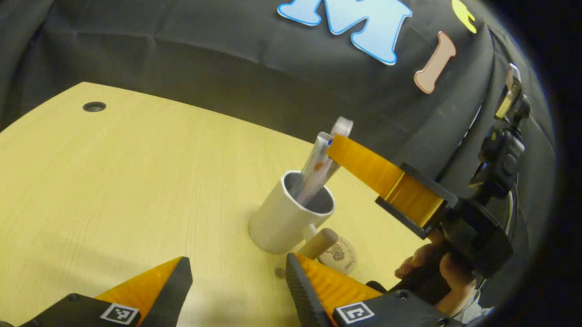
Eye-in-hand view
The cork-like coaster seen at column 336, row 252 has a depth from the camera of thirty-six centimetres.
The depth of the point at column 291, row 73 is fifty-eight centimetres.
Ranking the point at column 347, row 256 and the white cup seen at column 288, row 219 by depth, the farther comes out as the point at column 347, row 256.
The distance between the lens and the toothpaste seen at column 314, row 166 is twenty-six centimetres.
